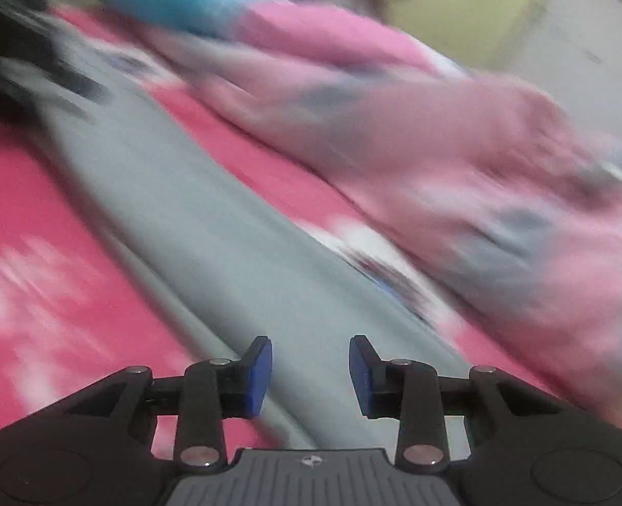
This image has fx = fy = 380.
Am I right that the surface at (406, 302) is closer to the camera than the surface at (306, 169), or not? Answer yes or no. yes
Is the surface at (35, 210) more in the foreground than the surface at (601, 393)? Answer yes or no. yes
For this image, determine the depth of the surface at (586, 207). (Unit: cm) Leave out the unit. 51.8
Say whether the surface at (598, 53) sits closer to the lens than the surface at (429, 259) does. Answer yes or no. no
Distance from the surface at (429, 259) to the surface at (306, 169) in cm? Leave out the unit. 23.1
